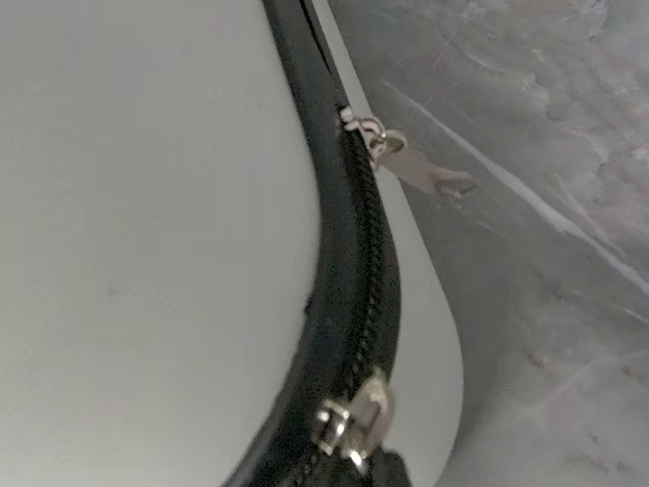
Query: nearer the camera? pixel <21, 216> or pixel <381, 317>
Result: Pixel <21, 216>.
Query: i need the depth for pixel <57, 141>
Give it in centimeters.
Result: ~6.9 centimeters.
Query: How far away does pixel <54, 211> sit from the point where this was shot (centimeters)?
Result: ~6.9 centimeters.
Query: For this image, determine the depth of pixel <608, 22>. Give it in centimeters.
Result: ~22.4 centimeters.
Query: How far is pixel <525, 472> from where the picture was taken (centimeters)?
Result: ~18.0 centimeters.
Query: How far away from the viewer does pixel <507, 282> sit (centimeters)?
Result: ~20.5 centimeters.
